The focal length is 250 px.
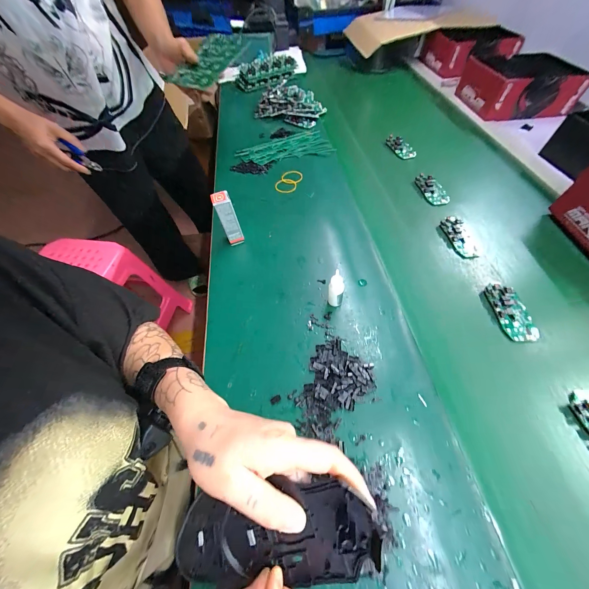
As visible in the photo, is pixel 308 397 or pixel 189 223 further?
pixel 189 223

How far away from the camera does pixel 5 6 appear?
0.453 meters

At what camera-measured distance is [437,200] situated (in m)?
0.523

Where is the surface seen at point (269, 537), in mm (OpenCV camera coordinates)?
(-19, 179, 186)

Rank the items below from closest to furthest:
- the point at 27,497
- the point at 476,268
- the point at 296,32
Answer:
the point at 27,497, the point at 476,268, the point at 296,32

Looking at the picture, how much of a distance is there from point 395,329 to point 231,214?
1.044 ft

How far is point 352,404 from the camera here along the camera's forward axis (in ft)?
1.020

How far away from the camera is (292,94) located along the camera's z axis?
734 mm

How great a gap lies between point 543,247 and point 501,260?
88 mm

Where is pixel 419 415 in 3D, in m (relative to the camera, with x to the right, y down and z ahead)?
(0.151, 0.146, 0.303)

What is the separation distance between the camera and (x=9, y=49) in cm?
50.4

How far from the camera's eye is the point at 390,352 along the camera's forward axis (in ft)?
1.145

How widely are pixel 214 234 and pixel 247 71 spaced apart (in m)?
0.741

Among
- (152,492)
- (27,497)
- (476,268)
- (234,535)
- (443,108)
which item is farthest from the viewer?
(443,108)

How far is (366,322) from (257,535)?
0.267m

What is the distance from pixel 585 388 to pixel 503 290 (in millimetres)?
149

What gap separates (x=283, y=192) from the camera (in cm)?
55.8

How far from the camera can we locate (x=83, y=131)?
645 millimetres

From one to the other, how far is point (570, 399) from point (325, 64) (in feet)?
4.352

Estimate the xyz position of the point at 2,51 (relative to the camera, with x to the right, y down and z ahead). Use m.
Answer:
(-0.590, -0.492, 0.509)

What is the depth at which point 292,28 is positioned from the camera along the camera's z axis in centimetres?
114.3

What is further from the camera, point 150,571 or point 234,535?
point 150,571
